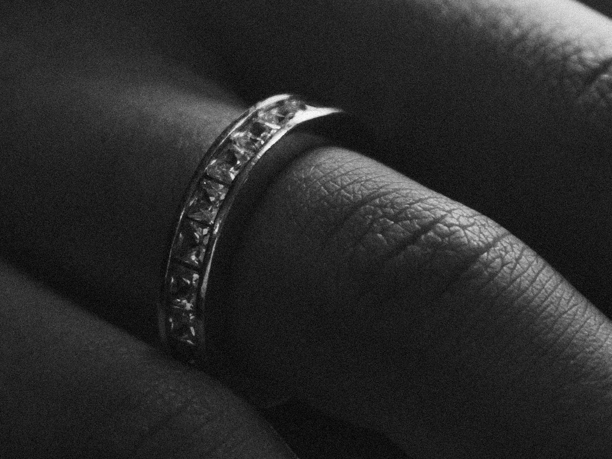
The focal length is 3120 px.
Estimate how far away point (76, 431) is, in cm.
19.3
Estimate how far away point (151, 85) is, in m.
0.208
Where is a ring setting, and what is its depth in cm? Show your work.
Position in the image: (232, 208)
Edges: (161, 343), (298, 96)
Size in pixels = sqrt((298 - 161)^2 + (343 - 96)^2) = 282 px
Actual size: about 1.8 cm
Depth = focal length * actual size / size in pixels = 3120 * 1.8 / 282 = 19.9 cm
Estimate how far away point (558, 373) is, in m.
0.187
